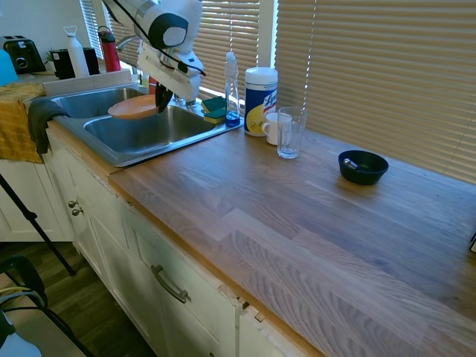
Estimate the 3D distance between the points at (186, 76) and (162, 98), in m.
0.133
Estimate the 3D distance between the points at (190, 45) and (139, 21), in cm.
14.6
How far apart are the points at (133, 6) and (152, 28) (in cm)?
6.7
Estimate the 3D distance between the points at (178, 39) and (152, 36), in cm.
6.5
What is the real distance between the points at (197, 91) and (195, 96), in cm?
1.4
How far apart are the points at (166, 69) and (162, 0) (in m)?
0.191
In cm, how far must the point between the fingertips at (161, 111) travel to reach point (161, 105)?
2.8
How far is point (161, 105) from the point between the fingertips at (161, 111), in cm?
3.0
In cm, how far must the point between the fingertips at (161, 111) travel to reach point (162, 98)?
5.3
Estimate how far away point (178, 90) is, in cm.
81.4
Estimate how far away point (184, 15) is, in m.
0.667
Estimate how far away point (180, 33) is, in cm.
66.4
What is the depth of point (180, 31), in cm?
66.1
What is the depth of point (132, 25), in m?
0.649
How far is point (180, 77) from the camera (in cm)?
79.4
